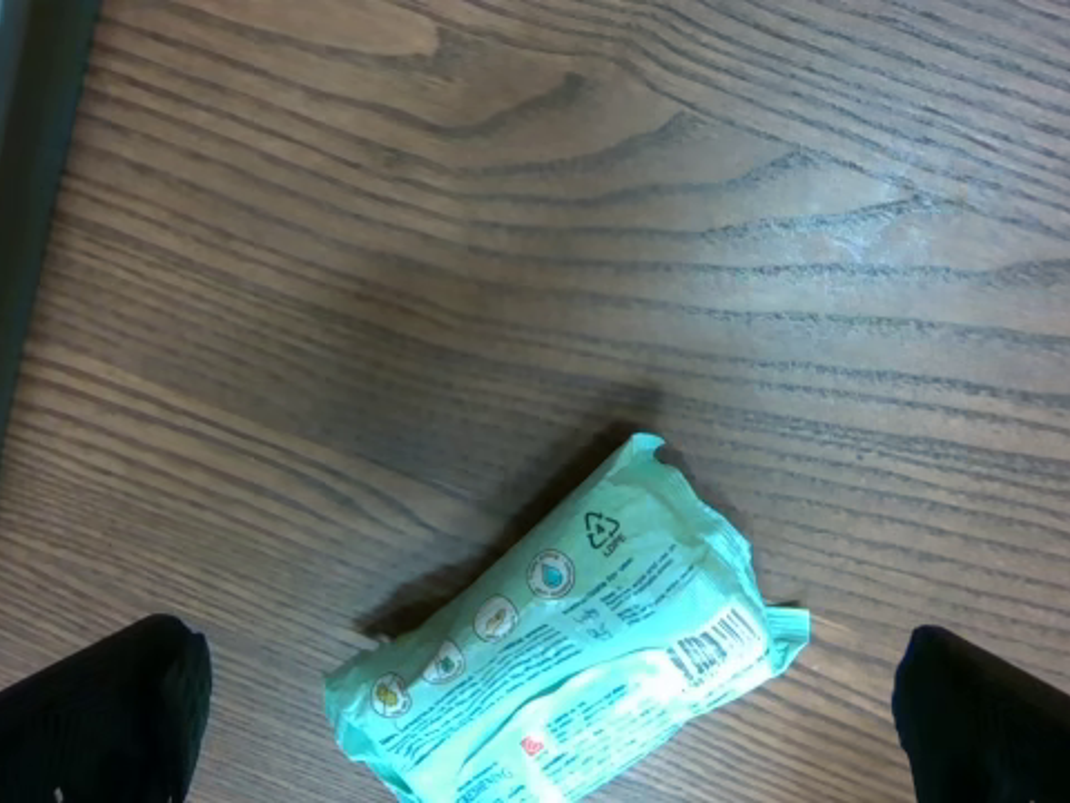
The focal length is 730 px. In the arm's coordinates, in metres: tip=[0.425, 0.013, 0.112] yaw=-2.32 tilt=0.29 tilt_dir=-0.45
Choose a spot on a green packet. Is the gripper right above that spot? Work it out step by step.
Green packet: at (611, 632)
Where the gripper would land: (577, 447)
Error right in the picture ≈ 0.011 m
Error up in the picture ≈ -0.044 m
Picture right, in the arm's axes = (cos(yaw), sin(yaw)) = (cos(-2.32), sin(-2.32)) = (-0.681, -0.732)
Picture up, in the arm's axes = (-sin(yaw), cos(yaw)) = (0.732, -0.681)
Move = error right · picture right + error up · picture up = 0.011 · (-0.681, -0.732) + (-0.044) · (0.732, -0.681) = (-0.040, 0.022) m
New position = tip + move = (0.425, 0.013) + (-0.040, 0.022) = (0.385, 0.035) m
Length of the move = √((-0.040)² + 0.022²) = 0.046 m
Lined up (within 0.02 m)? 0.046 ≥ 0.02, so no
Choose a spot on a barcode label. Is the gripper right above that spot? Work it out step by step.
Barcode label: at (725, 647)
Where the gripper would land: (577, 447)
Error right in the picture ≈ 0.042 m
Error up in the picture ≈ -0.050 m
Picture right, in the arm's axes = (cos(yaw), sin(yaw)) = (cos(-2.32), sin(-2.32)) = (-0.681, -0.732)
Picture up, in the arm's axes = (-sin(yaw), cos(yaw)) = (0.732, -0.681)
Move = error right · picture right + error up · picture up = 0.042 · (-0.681, -0.732) + (-0.050) · (0.732, -0.681) = (-0.065, 0.003) m
New position = tip + move = (0.425, 0.013) + (-0.065, 0.003) = (0.360, 0.016) m
Length of the move = √((-0.065)² + 0.003²) = 0.065 m
Lined up (within 0.02 m)? 0.065 ≥ 0.02, so no
